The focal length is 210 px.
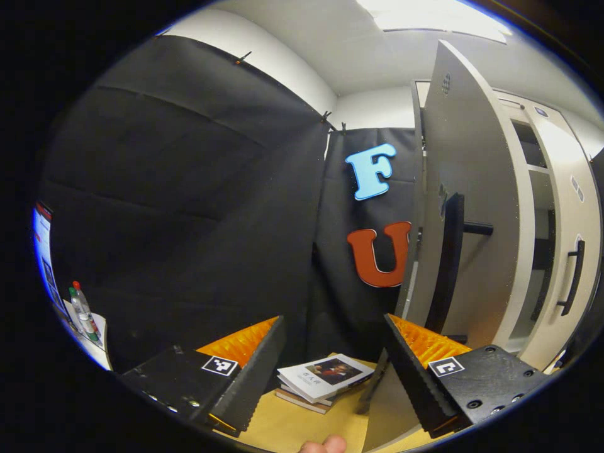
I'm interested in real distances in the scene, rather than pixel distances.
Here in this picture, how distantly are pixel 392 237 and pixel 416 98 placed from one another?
712 mm

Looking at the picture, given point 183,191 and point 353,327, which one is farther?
point 353,327

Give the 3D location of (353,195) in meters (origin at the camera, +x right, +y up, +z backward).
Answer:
(0.280, 0.192, -1.082)

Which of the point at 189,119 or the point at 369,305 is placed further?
the point at 369,305

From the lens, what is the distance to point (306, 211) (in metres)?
1.032

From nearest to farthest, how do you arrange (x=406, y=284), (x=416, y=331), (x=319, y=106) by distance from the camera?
(x=416, y=331)
(x=406, y=284)
(x=319, y=106)

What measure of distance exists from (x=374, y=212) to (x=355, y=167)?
33.6cm

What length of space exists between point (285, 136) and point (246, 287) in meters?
0.769

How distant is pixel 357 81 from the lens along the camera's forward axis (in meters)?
1.714

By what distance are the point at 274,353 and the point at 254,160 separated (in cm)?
78.7

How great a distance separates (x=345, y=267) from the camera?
101.7 centimetres

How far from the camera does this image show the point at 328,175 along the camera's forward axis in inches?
46.22

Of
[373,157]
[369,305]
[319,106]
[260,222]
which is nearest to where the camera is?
[260,222]

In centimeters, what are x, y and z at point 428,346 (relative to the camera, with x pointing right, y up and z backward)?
(6.6, -7.7, -7.7)

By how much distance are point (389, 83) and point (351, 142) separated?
145.8 cm

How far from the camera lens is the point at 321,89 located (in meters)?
1.796

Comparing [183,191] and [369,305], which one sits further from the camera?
[369,305]

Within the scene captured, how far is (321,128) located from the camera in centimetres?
111.0

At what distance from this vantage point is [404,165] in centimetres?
95.0

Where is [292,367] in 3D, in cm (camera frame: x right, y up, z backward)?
(-5.4, -46.7, -46.2)

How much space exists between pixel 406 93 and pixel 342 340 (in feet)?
8.820

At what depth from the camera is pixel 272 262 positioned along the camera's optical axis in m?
0.859

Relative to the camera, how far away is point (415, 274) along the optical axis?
30.7cm
